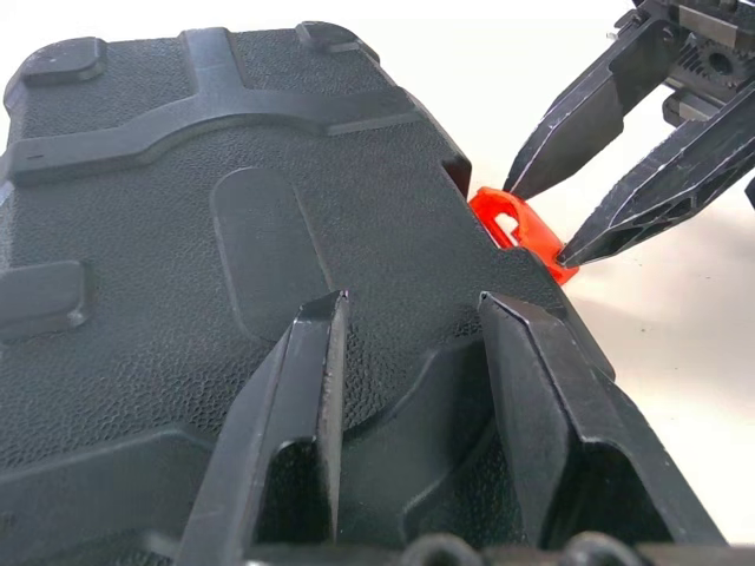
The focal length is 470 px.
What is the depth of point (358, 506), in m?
0.084
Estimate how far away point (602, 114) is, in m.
0.157
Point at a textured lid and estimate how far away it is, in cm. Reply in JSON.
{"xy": [236, 211], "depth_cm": 11.8}
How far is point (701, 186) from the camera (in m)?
0.118
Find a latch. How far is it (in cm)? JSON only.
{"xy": [511, 218], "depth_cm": 15.0}
